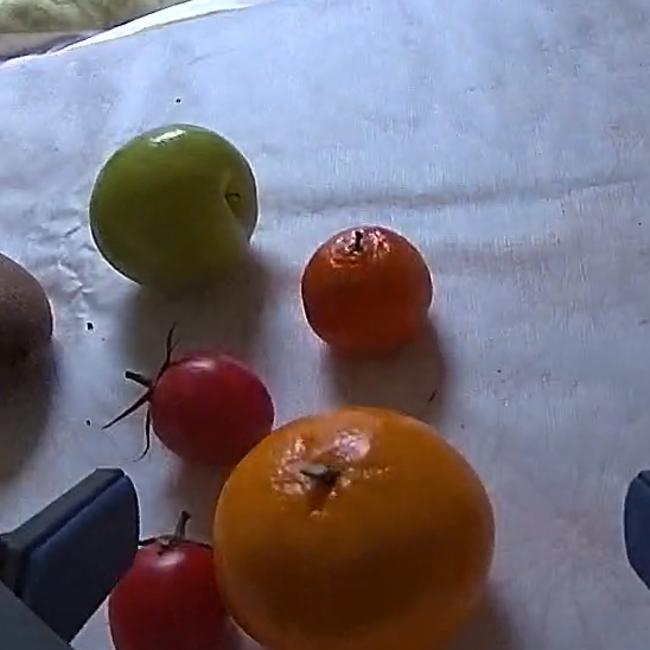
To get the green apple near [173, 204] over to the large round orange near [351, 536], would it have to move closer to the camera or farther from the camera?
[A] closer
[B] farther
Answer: A
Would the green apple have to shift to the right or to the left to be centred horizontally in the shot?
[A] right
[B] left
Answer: A
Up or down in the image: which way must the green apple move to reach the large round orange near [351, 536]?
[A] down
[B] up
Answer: A
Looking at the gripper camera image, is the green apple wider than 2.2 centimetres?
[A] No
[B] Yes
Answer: B
